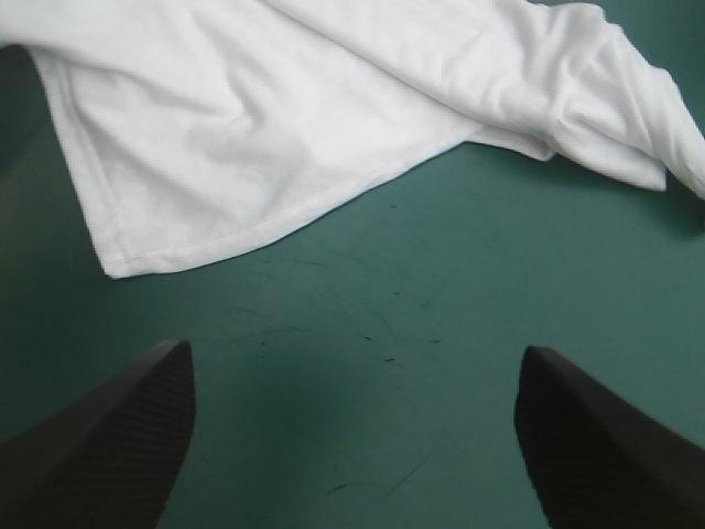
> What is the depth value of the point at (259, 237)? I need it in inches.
Approximately 13.7 inches.
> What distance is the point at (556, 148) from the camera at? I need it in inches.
I'd say 14.7 inches.
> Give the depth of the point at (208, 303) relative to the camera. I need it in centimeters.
33.7 centimeters, roughly.
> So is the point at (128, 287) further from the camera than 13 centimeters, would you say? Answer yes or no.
Yes.
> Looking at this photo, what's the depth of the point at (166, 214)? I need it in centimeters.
It's about 34.4 centimeters away.
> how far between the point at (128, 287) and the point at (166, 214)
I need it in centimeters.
Around 5.0 centimeters, point to point.
